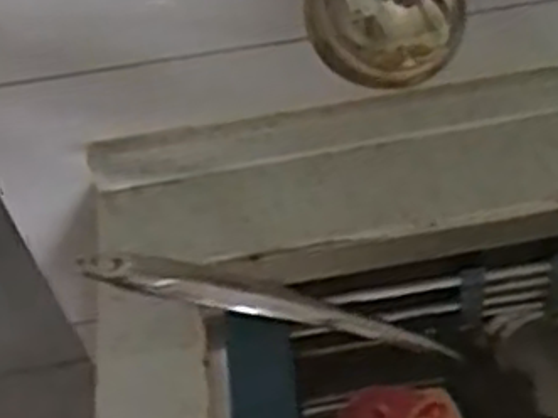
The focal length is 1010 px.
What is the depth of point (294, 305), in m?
0.63
